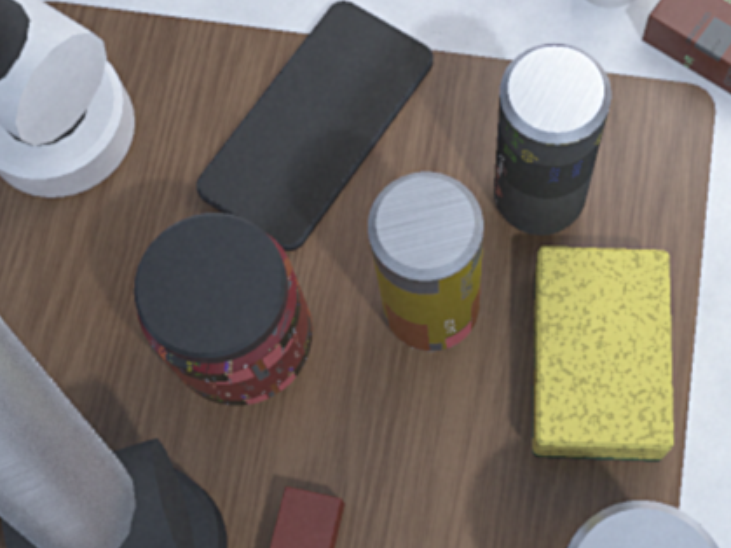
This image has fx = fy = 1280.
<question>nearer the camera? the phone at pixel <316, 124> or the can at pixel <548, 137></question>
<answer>can</answer>
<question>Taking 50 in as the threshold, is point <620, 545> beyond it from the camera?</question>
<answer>No.</answer>
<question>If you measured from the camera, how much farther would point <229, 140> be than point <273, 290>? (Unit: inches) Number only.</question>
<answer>4.9</answer>
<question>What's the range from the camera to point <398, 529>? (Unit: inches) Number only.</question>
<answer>26.5</answer>
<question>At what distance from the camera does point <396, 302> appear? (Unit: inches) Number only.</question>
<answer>24.7</answer>
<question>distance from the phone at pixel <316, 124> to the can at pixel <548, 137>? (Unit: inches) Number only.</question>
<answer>7.4</answer>
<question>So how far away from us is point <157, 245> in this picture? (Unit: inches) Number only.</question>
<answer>24.7</answer>
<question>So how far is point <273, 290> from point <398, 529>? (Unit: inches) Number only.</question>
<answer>6.0</answer>
